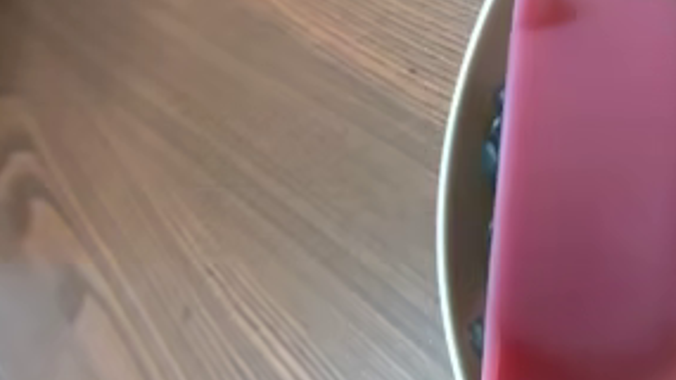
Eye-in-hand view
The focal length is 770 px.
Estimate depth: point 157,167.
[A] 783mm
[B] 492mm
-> B
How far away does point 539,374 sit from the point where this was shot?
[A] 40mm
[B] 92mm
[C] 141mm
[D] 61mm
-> B
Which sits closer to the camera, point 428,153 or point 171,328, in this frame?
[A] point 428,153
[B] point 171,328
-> A
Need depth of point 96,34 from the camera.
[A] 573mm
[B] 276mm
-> A
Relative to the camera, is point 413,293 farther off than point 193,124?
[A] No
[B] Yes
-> A
